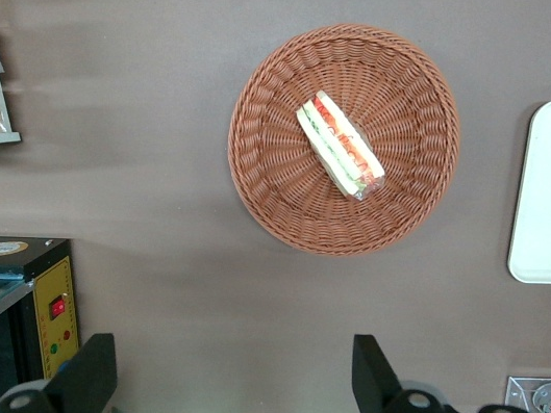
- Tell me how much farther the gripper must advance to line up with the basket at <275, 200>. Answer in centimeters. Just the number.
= 41.3
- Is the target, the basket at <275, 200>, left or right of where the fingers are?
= right
